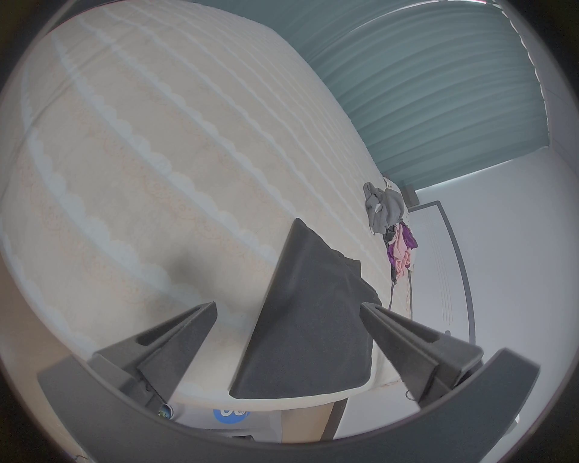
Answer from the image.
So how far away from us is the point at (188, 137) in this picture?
132 mm
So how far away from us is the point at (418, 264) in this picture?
999 mm
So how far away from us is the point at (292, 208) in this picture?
223 mm
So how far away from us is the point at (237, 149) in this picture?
174 mm
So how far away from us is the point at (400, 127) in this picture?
1087 mm
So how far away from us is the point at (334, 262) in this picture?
230 mm
